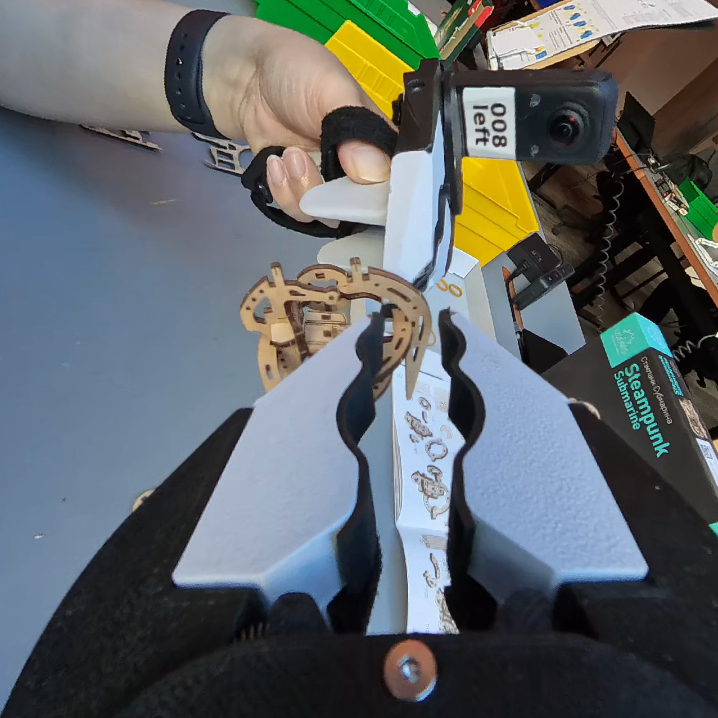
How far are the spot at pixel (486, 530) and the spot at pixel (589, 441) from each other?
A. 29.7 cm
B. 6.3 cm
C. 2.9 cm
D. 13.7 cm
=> C.
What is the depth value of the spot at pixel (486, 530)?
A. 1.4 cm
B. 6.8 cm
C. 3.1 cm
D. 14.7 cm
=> B.
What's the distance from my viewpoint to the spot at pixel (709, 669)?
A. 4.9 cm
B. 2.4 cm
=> A.
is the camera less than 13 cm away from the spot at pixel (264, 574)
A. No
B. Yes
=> B.
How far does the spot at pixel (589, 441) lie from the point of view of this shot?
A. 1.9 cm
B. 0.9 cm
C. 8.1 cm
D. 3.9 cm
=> C.
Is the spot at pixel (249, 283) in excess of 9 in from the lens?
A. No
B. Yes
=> B.
